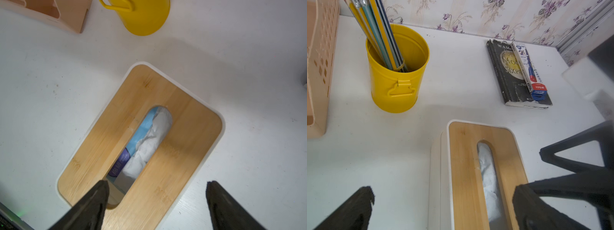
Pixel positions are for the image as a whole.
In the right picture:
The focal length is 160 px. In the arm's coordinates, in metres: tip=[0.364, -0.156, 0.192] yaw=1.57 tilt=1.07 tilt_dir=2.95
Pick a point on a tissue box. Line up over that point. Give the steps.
Tissue box: at (462, 159)
Spot straight below the gripper: (406, 204)
Error right in the image ≈ 0.056 m
Error up in the image ≈ 0.045 m
Image right, in the arm's axes = (cos(yaw), sin(yaw)) = (cos(1.57), sin(1.57)) = (0.001, 1.000)
Image up, in the arm's axes = (-sin(yaw), cos(yaw)) = (-1.000, 0.001)
Move = error right × image right + error up × image up = 0.056 × (0.001, 1.000) + 0.045 × (-1.000, 0.001) = (-0.045, 0.056) m
New position = tip + move = (0.364, -0.156) + (-0.045, 0.056) = (0.319, -0.100) m
Distance to move = √((-0.045)² + 0.056²) = 0.072 m
Lined up to begin with (within 0.02 m)? 0.072 ≥ 0.02, so no
